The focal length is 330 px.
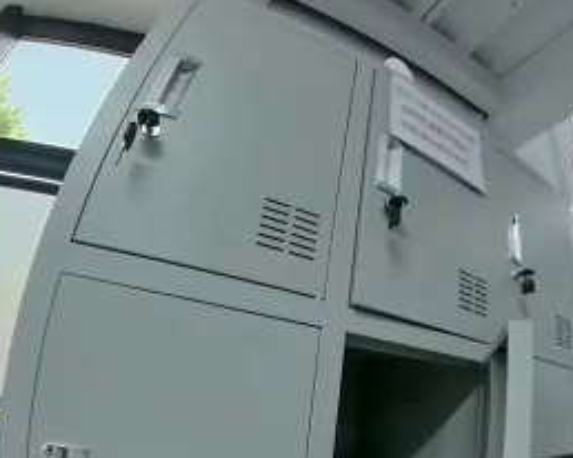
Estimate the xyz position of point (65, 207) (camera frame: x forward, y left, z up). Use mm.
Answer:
(324, 214, 31)

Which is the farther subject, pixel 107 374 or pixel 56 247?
pixel 56 247

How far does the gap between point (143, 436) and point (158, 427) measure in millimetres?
16

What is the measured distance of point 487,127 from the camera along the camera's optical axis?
155.0 cm

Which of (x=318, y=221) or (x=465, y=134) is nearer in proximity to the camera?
(x=318, y=221)

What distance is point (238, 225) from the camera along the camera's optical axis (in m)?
0.371

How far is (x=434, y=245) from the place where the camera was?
0.448 m

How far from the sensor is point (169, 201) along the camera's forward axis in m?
0.359

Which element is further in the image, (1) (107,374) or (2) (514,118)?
(2) (514,118)

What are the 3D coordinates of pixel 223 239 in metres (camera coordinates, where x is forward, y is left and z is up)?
(0.359, 0.065, -0.009)

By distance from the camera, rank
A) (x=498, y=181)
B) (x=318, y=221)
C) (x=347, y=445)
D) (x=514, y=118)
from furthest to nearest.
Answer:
(x=514, y=118) → (x=347, y=445) → (x=498, y=181) → (x=318, y=221)

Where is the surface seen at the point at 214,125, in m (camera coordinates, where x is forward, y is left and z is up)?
(0.416, 0.084, 0.121)

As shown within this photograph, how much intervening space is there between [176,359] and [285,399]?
112 millimetres

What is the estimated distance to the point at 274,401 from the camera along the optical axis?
0.299m

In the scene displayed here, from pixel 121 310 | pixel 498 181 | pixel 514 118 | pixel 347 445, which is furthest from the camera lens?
pixel 514 118

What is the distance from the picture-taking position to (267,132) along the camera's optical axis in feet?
1.433

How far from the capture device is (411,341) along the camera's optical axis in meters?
0.377

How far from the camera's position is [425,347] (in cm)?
37.9

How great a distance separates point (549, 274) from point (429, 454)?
43.9 centimetres

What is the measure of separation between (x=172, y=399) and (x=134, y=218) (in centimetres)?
17.6

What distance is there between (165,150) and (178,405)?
0.264 m

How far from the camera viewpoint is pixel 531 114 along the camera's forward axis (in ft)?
4.579

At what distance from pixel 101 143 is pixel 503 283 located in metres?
0.586
